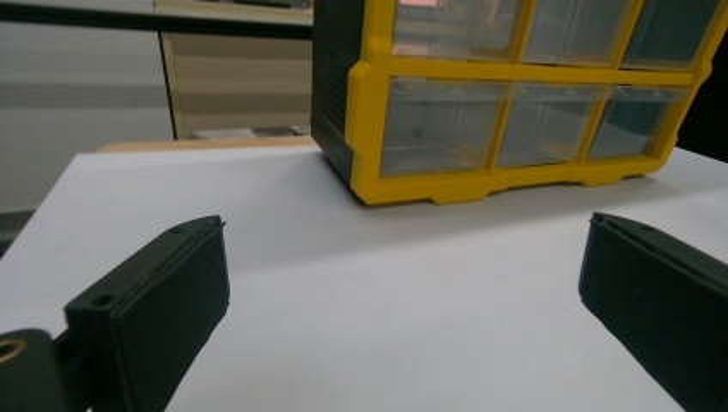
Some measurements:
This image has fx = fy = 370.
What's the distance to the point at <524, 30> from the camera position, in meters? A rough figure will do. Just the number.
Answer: 0.29
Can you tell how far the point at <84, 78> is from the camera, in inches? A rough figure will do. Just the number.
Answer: 44
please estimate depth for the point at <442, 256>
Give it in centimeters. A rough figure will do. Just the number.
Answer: 26
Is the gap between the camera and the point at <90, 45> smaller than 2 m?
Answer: yes
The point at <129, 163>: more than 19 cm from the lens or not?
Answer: yes
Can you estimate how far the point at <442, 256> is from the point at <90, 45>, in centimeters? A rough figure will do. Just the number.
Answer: 130
